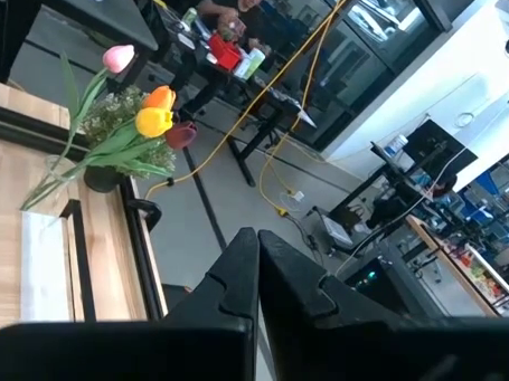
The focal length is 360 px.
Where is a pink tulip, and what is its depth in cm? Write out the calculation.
Position in the image: (120, 55)
Endpoints: (107, 68), (131, 44)
Size in the image = √((131 - 107)² + (68 - 44)²) = 34 px
Real size ≈ 4.7 cm
Distance = focal length · real size / size in the image = 360 · 4.7 / 34 = 49.8 cm
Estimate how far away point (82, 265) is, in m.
0.369
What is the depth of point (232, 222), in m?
2.677
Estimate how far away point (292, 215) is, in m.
3.476
